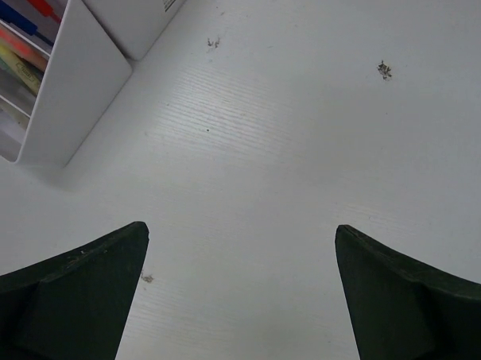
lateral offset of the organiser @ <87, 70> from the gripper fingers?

5.5 inches left.

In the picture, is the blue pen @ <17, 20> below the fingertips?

No.

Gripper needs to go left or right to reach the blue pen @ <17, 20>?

Left.

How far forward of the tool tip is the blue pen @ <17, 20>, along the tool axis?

About 7.4 inches.

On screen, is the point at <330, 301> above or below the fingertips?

Below.

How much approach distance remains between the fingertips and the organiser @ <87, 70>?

About 6.8 inches.

